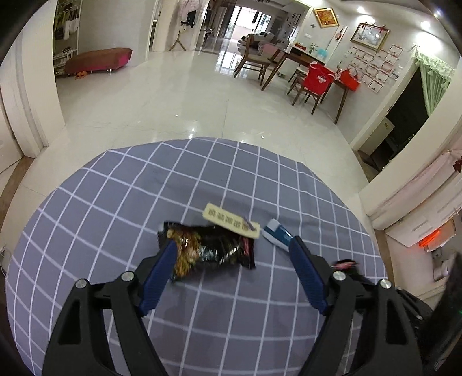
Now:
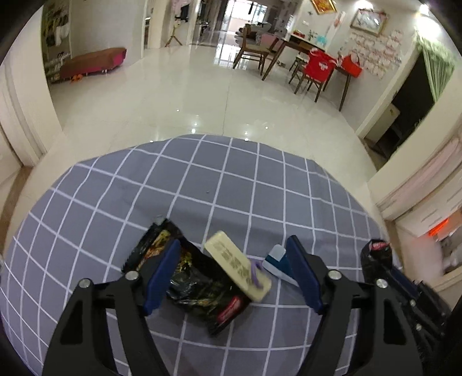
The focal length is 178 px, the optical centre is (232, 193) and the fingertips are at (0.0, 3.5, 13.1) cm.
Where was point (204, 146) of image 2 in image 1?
[218, 146]
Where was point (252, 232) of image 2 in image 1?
[254, 210]
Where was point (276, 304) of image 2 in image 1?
[272, 264]
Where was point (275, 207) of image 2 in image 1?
[271, 194]
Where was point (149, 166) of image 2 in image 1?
[176, 157]
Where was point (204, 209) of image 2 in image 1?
[219, 191]
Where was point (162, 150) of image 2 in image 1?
[185, 146]
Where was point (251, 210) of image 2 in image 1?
[254, 195]
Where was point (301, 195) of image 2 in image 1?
[291, 188]
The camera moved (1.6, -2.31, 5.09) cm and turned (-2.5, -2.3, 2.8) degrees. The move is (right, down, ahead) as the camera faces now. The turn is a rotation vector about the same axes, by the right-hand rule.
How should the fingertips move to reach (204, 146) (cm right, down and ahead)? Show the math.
Match in image 1: (218, 146)
Lens distortion: small
Corrected for the turn = (218, 146) rotated by (2.5, 2.3, -2.8) degrees = (223, 138)
Parallax in x = 223 − 204 = 19 px
Pixels from centre = 223 − 232 = -9 px
Depth = (focal length × move right − pixels from centre × move ahead) ÷ parallax = (178 × 1.6 − (-9) × 5.09) ÷ 19 = (284.8 − (-45.81)) ÷ 19 = 330.61 ÷ 19 = 17.4 cm
Right of the camera = (x − centre x) × depth ÷ focal length = (204 − 232) × 17.4 ÷ 178 = -2.7 cm
Down from the camera = (y − centre y) × depth ÷ focal length = (146 − 193) × 17.4 ÷ 178 = -4.6 cm
From the fingertips = (right, down, depth) − fingertips = (-2.7, -4.6, 17.4) − (0.0, 3.5, 13.1) = (-2.7, -8.1, 4.3) cm
Between the fingers? no
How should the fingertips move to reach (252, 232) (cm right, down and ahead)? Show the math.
Match in image 1: (254, 210)
Lens distortion: small
Corrected for the turn = (254, 210) rotated by (2.5, 2.3, -2.8) degrees = (262, 201)
Parallax in y = 201 − 232 = -31 px
Pixels from centre = 201 − 193 = 8 px
Depth = (focal length × move down − pixels from centre × move ahead) ÷ parallax = (178 × (-2.31) − 8 × 5.09) ÷ (-31) = (-411.18 − 40.72) ÷ (-31) = -451.9 ÷ (-31) = 14.6 cm
Right of the camera = (x − centre x) × depth ÷ focal length = (252 − 232) × 14.6 ÷ 178 = 1.6 cm
Down from the camera = (y − centre y) × depth ÷ focal length = (232 − 193) × 14.6 ÷ 178 = 3.2 cm
From the fingertips = (right, down, depth) − fingertips = (1.6, 3.2, 14.6) − (0.0, 3.5, 13.1) = (1.6, -0.3, 1.5) cm
Between the fingers? no
